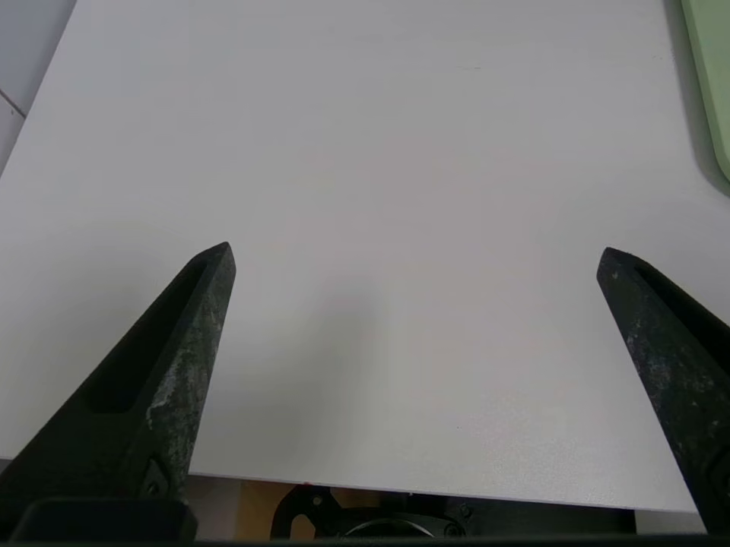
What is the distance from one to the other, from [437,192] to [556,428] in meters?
0.14

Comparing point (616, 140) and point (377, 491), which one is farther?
point (616, 140)

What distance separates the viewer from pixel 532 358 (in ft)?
0.80

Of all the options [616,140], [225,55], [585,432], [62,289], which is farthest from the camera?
[225,55]

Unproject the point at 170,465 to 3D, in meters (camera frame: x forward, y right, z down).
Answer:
(0.082, -0.032, 0.032)

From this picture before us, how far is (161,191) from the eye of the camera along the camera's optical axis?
28.4cm

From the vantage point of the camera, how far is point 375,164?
291 millimetres

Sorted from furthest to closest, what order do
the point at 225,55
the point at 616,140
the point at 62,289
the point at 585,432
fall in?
the point at 225,55 → the point at 616,140 → the point at 62,289 → the point at 585,432

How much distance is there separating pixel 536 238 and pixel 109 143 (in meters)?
0.26

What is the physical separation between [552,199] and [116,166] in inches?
10.03

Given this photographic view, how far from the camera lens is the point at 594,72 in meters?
0.32

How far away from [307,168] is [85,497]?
24.5 centimetres

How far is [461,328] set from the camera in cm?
25.1

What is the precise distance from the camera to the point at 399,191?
283 mm

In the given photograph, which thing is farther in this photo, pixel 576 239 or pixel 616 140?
pixel 616 140

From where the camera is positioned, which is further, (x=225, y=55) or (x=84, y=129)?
(x=225, y=55)

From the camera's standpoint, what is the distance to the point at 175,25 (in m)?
0.34

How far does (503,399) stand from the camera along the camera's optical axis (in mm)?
238

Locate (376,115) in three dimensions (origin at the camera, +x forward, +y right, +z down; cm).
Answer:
(30.4, 0.7, -9.8)

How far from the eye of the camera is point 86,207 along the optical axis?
0.919 ft

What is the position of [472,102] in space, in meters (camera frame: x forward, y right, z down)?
(0.308, 0.068, -0.108)

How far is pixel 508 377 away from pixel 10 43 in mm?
341

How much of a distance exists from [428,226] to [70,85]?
9.61 inches
